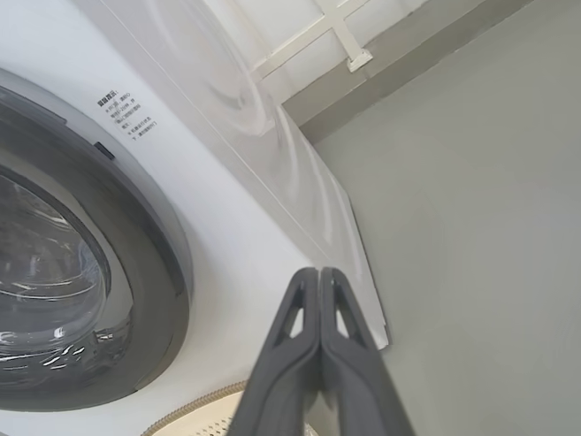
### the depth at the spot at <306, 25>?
About 111.0 centimeters

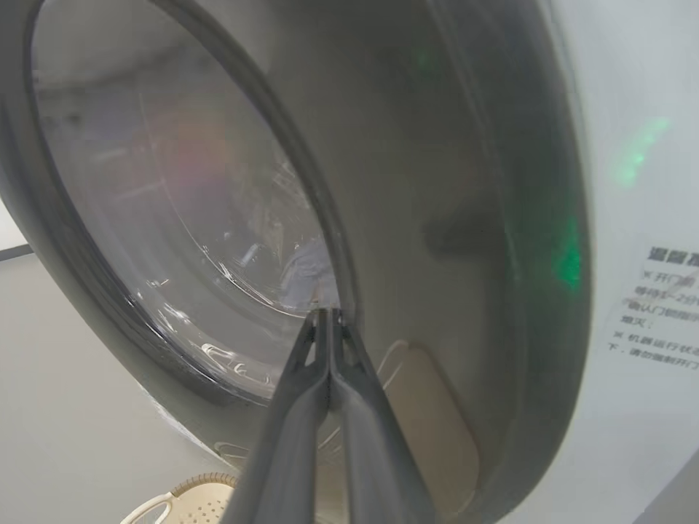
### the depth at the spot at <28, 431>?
About 61.9 centimeters

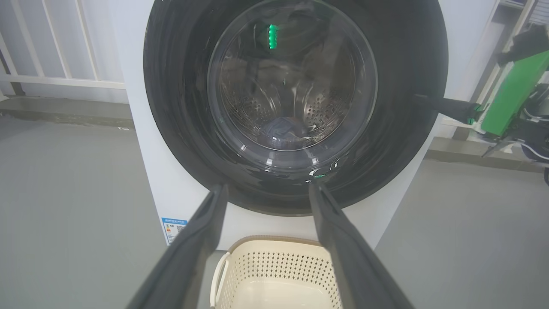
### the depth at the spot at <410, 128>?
About 33.8 centimeters

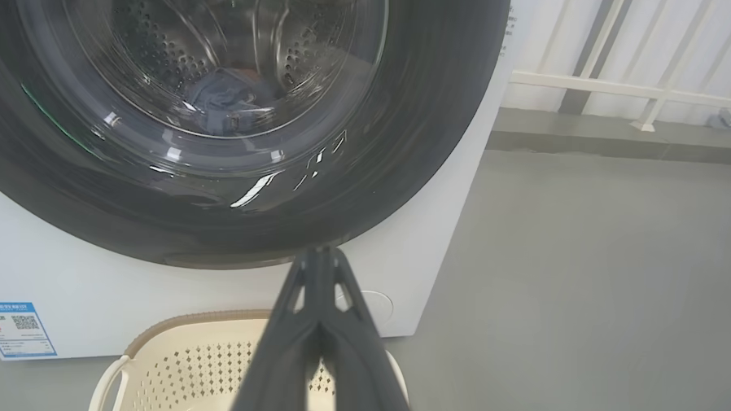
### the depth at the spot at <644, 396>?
About 62.2 centimeters

